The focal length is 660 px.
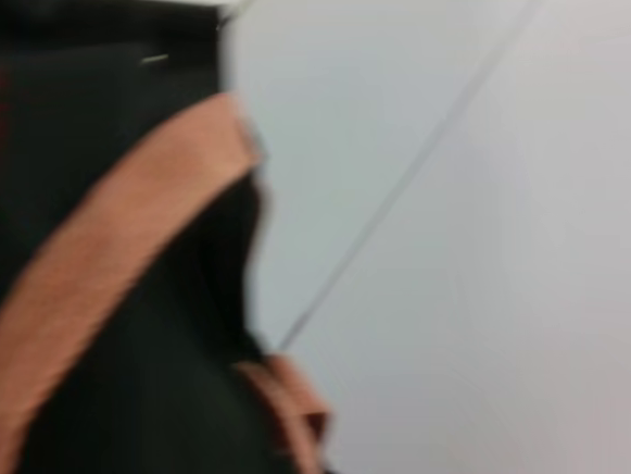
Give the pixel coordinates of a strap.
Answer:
(101, 231)

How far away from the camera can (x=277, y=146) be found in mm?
710

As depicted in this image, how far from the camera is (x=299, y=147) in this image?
2.303ft

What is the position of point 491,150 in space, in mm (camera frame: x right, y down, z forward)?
(169, -83, 635)

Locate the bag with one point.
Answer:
[90, 99]

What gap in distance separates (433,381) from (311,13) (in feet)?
1.469

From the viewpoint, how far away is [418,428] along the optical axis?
546mm

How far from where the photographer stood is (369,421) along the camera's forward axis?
1.835ft

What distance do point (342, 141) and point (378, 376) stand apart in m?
0.251

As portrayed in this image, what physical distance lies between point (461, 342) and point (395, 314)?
0.206 ft

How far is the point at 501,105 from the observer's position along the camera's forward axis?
2.137 feet

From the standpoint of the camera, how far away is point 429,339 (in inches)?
22.66

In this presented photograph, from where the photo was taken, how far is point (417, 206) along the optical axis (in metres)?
0.634

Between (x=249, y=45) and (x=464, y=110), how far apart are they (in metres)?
0.272

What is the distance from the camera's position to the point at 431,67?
0.694 m

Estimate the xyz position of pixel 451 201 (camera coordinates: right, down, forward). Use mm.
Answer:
(129, -34, 626)
